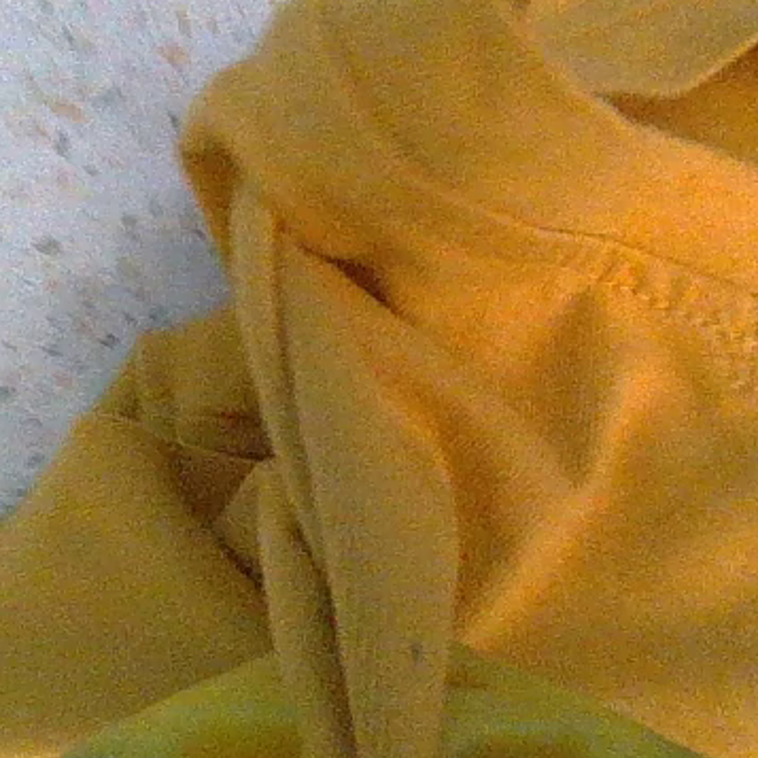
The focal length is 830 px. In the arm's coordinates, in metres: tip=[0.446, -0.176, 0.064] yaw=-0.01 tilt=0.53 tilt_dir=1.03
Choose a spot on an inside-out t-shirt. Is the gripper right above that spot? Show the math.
Inside-out t-shirt: at (693, 421)
Spot straight below the gripper: (305, 573)
Gap right in the image ≈ 0.068 m
Gap up in the image ≈ 0.026 m
Image right, in the arm's axes = (cos(yaw), sin(yaw)) = (cos(-0.01), sin(-0.01)) = (1.000, -0.010)
Image up, in the arm's axes = (-sin(yaw), cos(yaw)) = (0.010, 1.000)
Move = gap right * image right + gap up * image up = 0.068 * (1.000, -0.010) + 0.026 * (0.010, 1.000) = (0.068, 0.025) m
Target = tip + move = (0.446, -0.176) + (0.068, 0.025) = (0.514, -0.151) m
Length of the move = sqrt(0.068^2 + 0.025^2) = 0.072 m
Lined up (within 0.02 m)? 0.072 >= 0.02, so no
